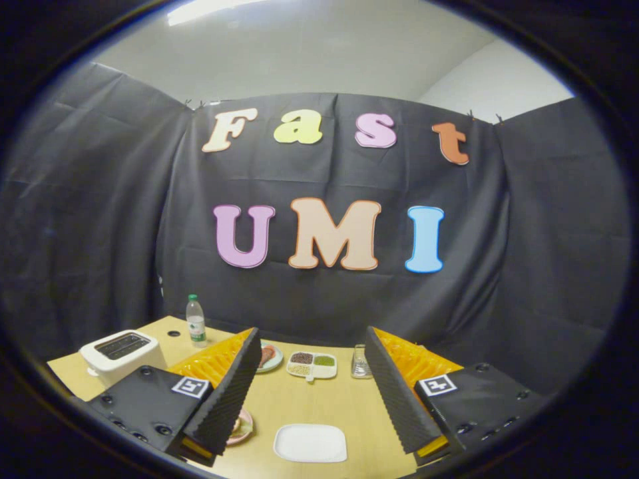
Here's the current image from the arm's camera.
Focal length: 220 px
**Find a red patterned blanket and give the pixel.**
Not visible

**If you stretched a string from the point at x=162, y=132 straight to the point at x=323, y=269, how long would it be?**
1247 millimeters

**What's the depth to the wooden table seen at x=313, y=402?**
408 millimeters

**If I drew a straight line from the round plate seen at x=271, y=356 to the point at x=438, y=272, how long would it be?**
742 millimeters

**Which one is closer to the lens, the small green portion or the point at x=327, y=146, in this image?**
The small green portion

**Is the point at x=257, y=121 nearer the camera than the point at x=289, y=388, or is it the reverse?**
The point at x=289, y=388

